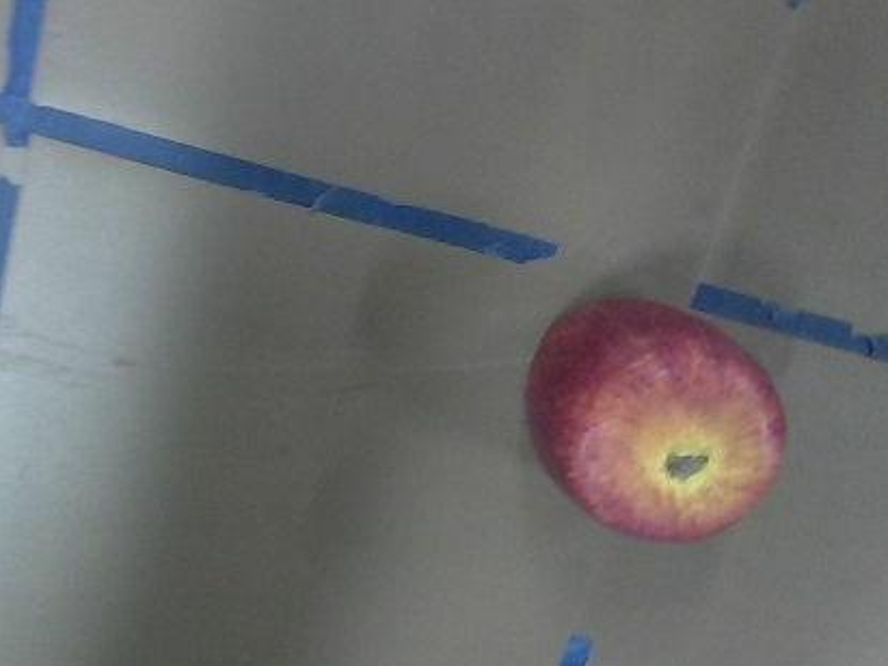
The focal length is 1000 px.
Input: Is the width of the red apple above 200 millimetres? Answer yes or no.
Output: No.
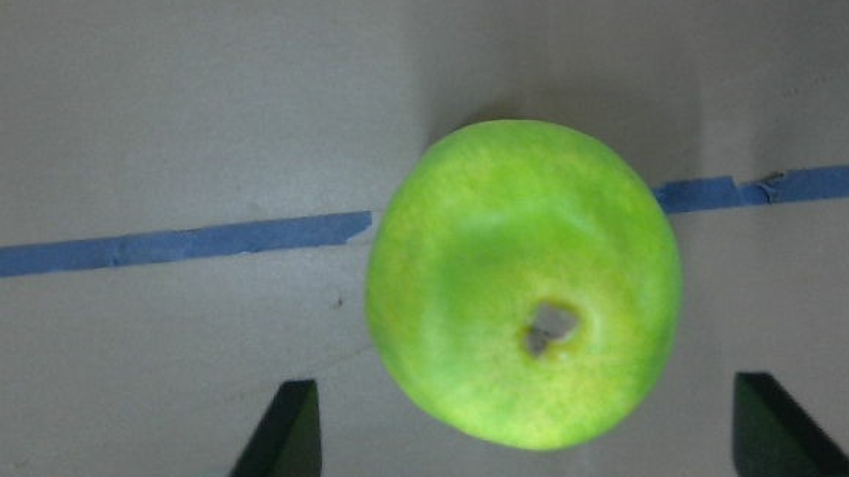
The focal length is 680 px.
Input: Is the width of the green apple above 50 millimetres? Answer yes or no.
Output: Yes.
